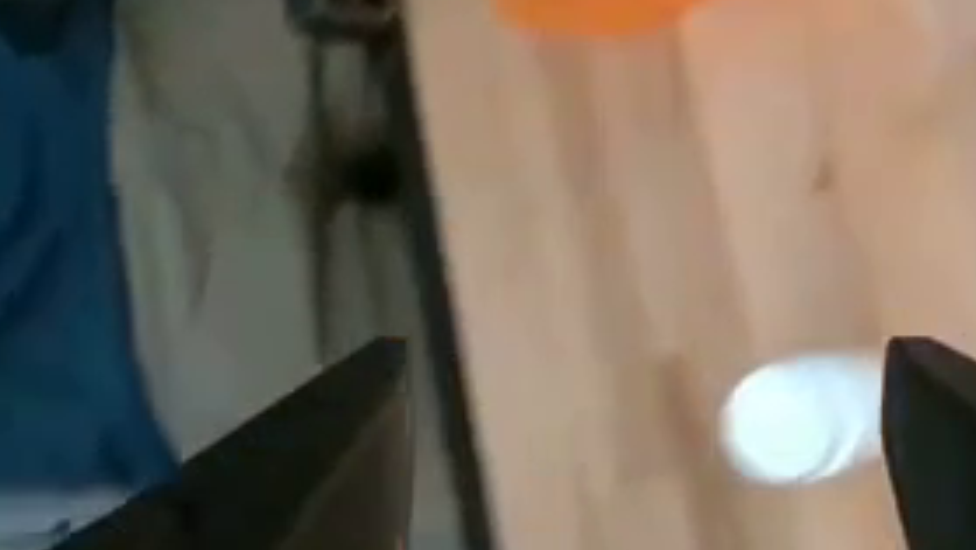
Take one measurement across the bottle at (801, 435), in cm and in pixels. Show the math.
Actual size ≈ 3.9 cm
Edges: (801, 359), (801, 485)
Apparent size = 485 - 359 = 126 px
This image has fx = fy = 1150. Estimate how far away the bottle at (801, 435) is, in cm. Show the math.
Depth = focal length · actual size / apparent size = 1150 · 3.9 / 126 = 35.6 cm
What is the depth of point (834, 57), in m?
0.429
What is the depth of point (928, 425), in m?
0.094
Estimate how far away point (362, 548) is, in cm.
8.8
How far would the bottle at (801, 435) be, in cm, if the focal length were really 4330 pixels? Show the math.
Depth = focal length · actual size / apparent size = 4330 · 3.9 / 126 = 134.0 cm
